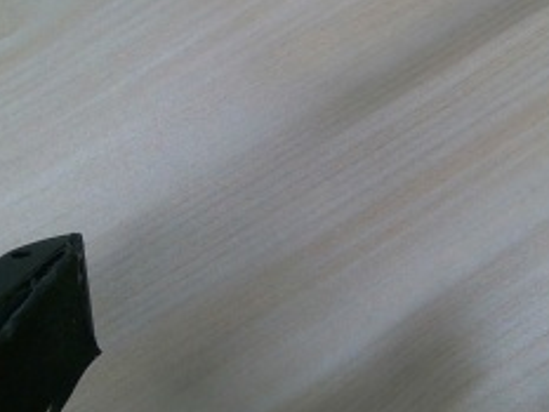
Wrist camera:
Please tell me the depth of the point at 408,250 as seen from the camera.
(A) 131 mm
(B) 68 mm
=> A
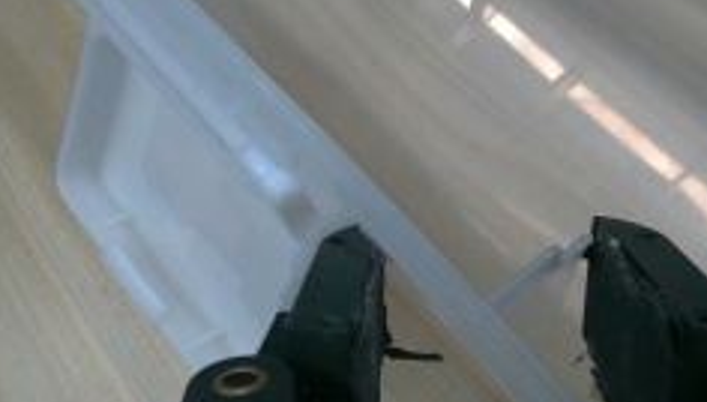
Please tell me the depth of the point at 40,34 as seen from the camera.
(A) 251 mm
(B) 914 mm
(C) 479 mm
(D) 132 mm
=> A
